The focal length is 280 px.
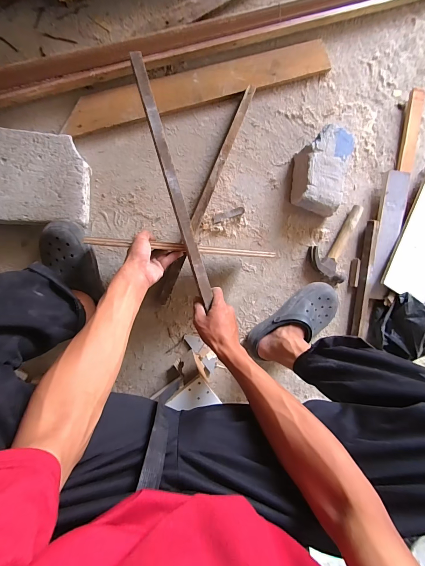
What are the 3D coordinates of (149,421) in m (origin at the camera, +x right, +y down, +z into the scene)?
(-0.096, 0.208, 0.425)

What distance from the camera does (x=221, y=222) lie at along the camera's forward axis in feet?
2.418

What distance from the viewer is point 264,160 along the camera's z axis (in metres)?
0.754

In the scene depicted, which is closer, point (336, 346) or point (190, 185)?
point (336, 346)

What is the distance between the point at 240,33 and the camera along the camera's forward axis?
69.1 centimetres

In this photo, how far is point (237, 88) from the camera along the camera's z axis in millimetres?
708

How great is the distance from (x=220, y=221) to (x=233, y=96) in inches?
12.98

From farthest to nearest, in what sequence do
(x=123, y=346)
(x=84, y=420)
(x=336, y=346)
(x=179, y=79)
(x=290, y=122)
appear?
1. (x=290, y=122)
2. (x=179, y=79)
3. (x=336, y=346)
4. (x=123, y=346)
5. (x=84, y=420)

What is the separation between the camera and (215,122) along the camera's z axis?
0.724 meters

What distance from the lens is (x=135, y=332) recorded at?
722 mm

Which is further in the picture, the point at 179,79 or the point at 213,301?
the point at 179,79

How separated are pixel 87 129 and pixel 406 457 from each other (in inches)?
33.92

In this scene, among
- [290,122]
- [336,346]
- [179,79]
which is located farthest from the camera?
[290,122]

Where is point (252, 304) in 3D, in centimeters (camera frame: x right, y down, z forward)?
(10.8, 5.7, 77.7)

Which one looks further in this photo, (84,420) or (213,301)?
(213,301)

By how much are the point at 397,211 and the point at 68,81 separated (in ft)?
2.984

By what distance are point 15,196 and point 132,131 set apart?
1.043 feet

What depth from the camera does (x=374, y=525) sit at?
0.944 ft

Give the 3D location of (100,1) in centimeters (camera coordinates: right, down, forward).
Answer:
(-28.3, -71.0, 66.8)

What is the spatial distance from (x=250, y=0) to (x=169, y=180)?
0.625 meters

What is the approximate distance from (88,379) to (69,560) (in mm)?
163

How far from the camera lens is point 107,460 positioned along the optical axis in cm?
34.6

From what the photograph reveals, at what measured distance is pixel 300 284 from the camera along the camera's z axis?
79.3cm
